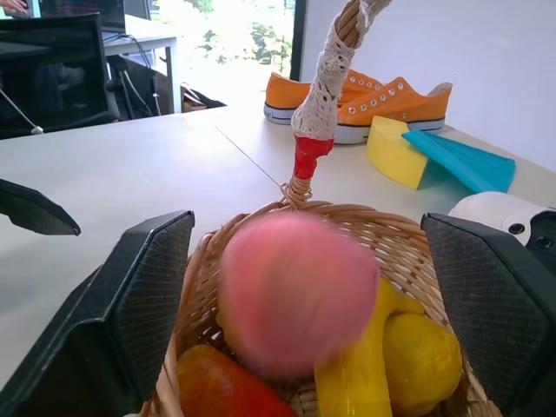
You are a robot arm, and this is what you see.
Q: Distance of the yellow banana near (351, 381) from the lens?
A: 165 mm, roughly.
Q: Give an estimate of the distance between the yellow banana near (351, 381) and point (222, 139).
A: About 458 mm apart.
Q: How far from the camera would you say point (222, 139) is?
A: The camera is 561 mm from point (222, 139).
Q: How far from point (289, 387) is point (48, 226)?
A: Just about 183 mm.
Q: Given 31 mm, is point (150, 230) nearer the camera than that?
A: No
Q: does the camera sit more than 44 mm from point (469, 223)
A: Yes
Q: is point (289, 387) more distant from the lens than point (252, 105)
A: No
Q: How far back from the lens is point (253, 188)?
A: 446 mm.
